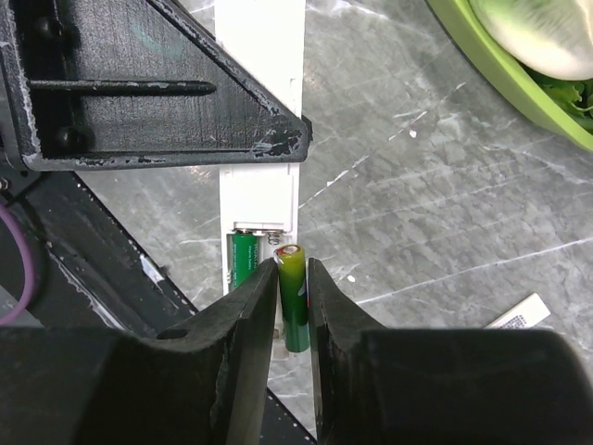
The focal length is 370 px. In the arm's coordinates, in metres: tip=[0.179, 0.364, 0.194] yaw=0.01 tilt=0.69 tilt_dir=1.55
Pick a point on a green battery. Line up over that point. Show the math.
Green battery: at (246, 252)
Where the gripper would land: (290, 265)
Offset right in the picture ≈ -0.017 m
Offset up in the picture ≈ 0.008 m
Picture right, in the arm's axes = (cos(yaw), sin(yaw)) = (cos(0.01), sin(0.01)) = (1.000, 0.010)
Picture up, in the arm's axes = (-sin(yaw), cos(yaw)) = (-0.010, 1.000)
Move = offset right * picture right + offset up * picture up = -0.017 * (1.000, 0.010) + 0.008 * (-0.010, 1.000) = (-0.017, 0.008) m
Target = tip + move = (0.179, 0.364) + (-0.017, 0.008) = (0.162, 0.372) m
Length of the move = sqrt((-0.017)^2 + 0.008^2) = 0.019 m
Lined up already (within 0.02 m)? 0.019 < 0.02, so yes
